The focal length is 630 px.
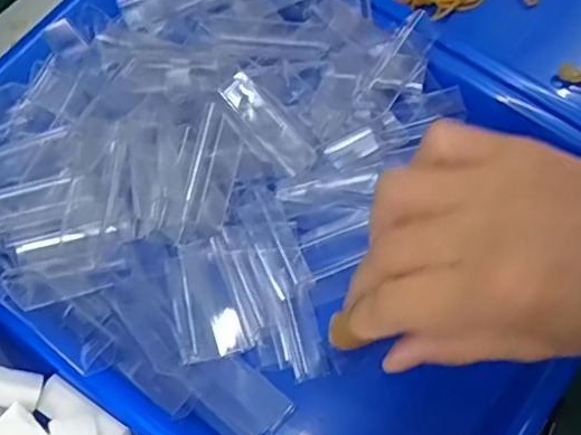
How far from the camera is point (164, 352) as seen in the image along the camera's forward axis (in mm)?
291

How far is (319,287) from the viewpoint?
0.308 meters

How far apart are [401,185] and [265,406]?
12.7 cm

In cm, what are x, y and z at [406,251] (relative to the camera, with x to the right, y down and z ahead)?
(4.3, 1.3, 23.2)

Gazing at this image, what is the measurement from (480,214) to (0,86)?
24.7cm

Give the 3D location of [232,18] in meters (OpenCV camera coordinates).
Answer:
(-0.030, -0.100, 0.333)

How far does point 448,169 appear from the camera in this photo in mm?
237

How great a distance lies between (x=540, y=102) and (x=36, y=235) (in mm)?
262

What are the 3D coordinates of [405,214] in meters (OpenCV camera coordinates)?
(0.043, -0.001, 0.235)

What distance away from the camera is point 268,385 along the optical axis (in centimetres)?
29.4

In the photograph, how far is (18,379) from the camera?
10.80 inches

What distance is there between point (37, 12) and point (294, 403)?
283 millimetres

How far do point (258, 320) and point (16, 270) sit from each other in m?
0.113

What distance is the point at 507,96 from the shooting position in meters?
0.339

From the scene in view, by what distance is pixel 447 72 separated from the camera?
347mm

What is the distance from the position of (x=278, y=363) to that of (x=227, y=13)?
0.180m

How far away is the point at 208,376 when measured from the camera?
29.1 cm

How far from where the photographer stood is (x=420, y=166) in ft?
0.794
